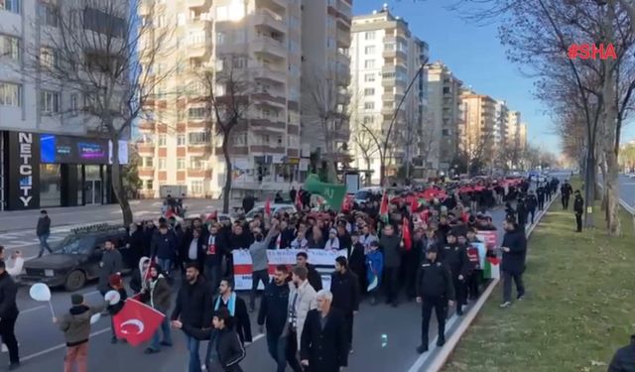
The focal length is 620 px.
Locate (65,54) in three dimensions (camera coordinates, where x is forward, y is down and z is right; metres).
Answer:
(27.53, -5.89, -11.23)

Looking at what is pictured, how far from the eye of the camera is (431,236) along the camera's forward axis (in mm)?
13711

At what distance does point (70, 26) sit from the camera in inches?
1064

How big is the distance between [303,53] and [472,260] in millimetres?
61921

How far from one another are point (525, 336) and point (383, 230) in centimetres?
468

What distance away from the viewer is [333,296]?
29.3ft

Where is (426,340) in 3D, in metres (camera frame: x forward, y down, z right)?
(9.56, 2.40, 1.68)

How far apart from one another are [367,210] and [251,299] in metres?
11.4

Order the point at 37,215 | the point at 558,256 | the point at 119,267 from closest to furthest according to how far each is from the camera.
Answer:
1. the point at 119,267
2. the point at 558,256
3. the point at 37,215

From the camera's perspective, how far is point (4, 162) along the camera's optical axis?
38594 millimetres

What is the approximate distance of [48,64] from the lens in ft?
119

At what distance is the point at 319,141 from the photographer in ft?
241

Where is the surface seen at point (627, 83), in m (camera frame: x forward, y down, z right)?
(36.94, -6.12, 18.57)

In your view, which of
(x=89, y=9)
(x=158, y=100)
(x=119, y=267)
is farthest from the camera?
(x=158, y=100)

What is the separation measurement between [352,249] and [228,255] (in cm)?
306

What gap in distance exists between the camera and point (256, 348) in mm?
9953

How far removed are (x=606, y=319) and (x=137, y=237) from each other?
11457 millimetres

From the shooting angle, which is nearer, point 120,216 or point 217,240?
point 217,240

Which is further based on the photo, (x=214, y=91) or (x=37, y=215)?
(x=214, y=91)

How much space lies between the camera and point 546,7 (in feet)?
68.9

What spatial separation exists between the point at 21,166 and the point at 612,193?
33886mm

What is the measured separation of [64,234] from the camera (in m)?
28.3

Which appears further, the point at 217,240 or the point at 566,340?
the point at 217,240
